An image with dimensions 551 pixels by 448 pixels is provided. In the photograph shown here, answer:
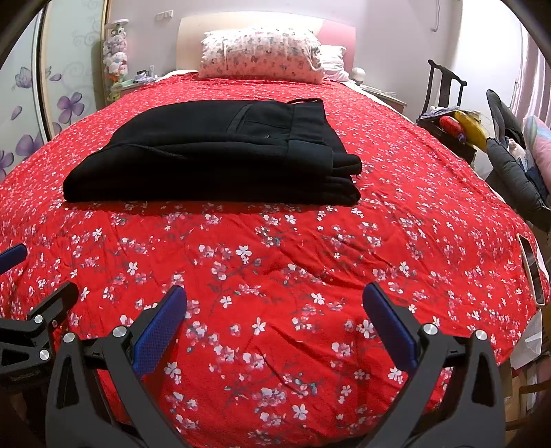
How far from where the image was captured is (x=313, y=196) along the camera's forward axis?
187mm

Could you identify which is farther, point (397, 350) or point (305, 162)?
point (305, 162)

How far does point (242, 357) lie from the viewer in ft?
0.321

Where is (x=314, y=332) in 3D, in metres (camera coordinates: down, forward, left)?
(0.062, 0.110, -0.023)

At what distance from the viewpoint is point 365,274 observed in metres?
0.150

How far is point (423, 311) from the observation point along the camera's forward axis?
124mm

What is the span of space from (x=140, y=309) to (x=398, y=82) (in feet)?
7.537

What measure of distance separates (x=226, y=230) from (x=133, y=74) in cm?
230.8

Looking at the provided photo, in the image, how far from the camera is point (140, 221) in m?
0.153

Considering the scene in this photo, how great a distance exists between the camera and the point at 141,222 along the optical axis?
0.153 m

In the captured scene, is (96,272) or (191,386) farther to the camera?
(96,272)

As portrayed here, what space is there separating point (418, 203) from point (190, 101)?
35.6 centimetres

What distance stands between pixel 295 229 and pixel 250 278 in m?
0.053

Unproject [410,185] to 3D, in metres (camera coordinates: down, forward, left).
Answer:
(-0.055, 0.255, -0.192)

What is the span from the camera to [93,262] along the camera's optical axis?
120 mm

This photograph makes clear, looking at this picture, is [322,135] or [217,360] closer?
[217,360]

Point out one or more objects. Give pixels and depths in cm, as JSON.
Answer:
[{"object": "pants", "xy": [214, 155], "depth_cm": 16.0}]

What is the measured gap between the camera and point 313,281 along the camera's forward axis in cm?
14.5
